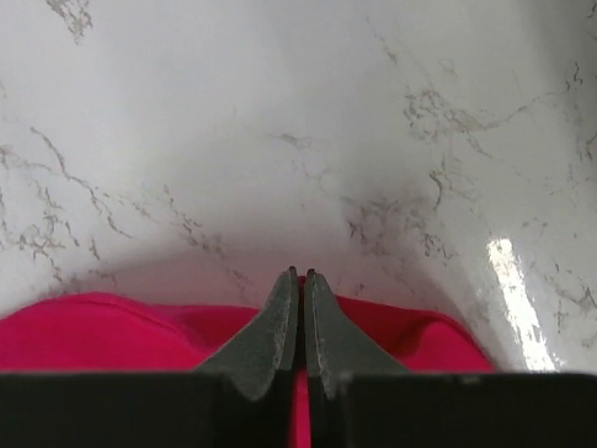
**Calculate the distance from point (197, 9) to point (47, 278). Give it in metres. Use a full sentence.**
Point (197, 9) and point (47, 278) are 0.142 metres apart.

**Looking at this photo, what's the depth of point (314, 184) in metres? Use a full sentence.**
Point (314, 184) has a depth from the camera of 0.191 metres.

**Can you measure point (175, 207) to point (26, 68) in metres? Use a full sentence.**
The 3D distance between point (175, 207) and point (26, 68) comes to 0.096 metres.

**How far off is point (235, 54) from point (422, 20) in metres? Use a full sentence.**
The distance of point (422, 20) from point (235, 54) is about 0.073 metres.

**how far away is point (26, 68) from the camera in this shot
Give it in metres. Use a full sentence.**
Point (26, 68) has a depth from the camera of 0.218 metres.

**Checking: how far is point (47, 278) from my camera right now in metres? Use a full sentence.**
The range from the camera to point (47, 278) is 0.230 metres.

